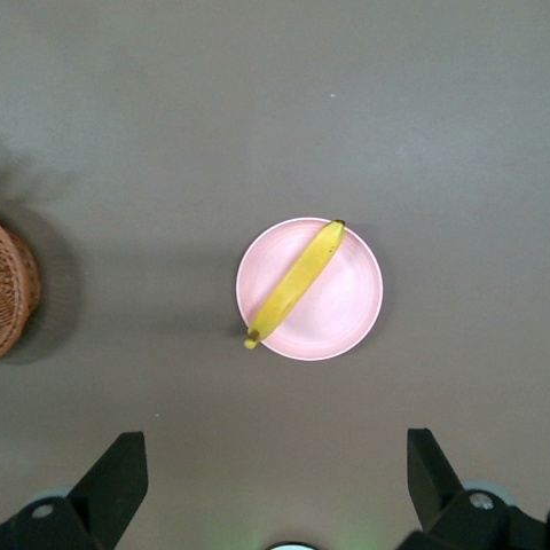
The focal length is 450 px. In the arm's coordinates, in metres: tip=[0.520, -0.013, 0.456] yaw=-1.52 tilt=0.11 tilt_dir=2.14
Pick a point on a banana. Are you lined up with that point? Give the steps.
Banana: at (309, 264)
Going straight down, the gripper lands at: (325, 267)
Error right in the picture ≈ -0.020 m
Error up in the picture ≈ 0.005 m
Picture right, in the arm's axes = (cos(yaw), sin(yaw)) = (cos(-1.52), sin(-1.52)) = (0.051, -0.999)
Picture up, in the arm's axes = (-sin(yaw), cos(yaw)) = (0.999, 0.051)
Move = error right × picture right + error up × picture up = -0.020 × (0.051, -0.999) + 0.005 × (0.999, 0.051) = (0.004, 0.020) m
Target = tip + move = (0.520, -0.013) + (0.004, 0.020) = (0.524, 0.007) m
Distance to move = √(0.004² + 0.020²) = 0.02040 m
Lined up (within 0.02 m)? 0.02040 ≥ 0.02, so no
